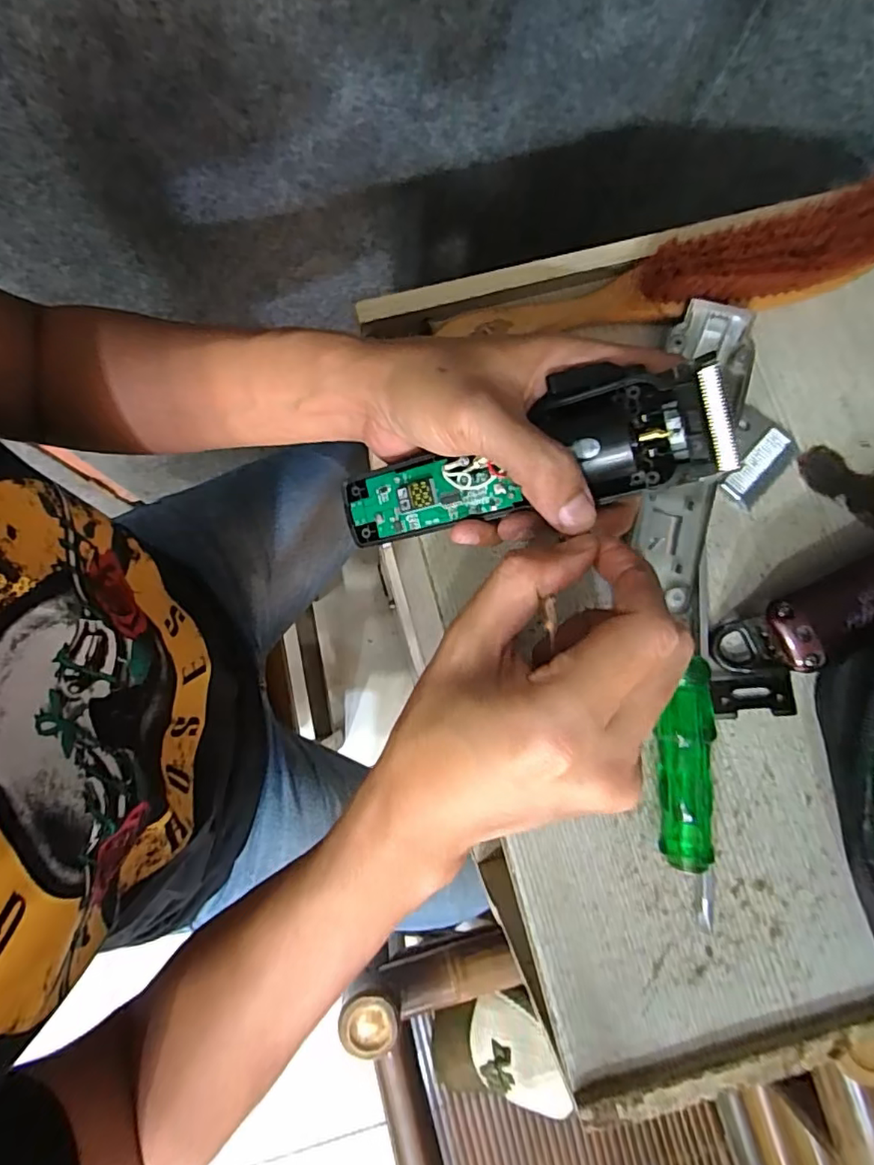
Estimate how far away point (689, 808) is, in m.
0.244
